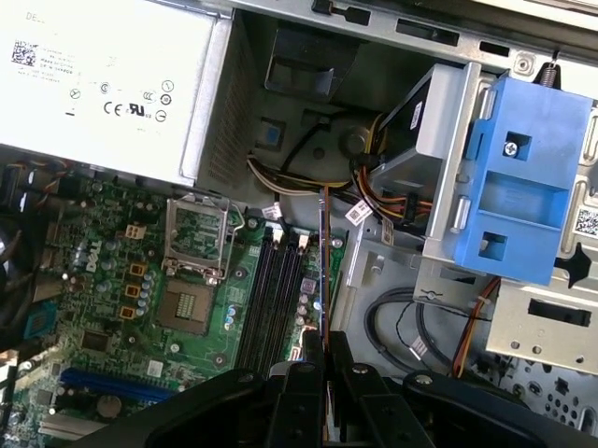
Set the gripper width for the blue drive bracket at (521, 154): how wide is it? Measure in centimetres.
4.5 centimeters
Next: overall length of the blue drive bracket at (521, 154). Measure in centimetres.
8.1 centimeters
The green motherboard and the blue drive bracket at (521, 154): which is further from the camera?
the green motherboard
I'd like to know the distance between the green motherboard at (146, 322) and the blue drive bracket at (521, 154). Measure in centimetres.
29.2 centimeters
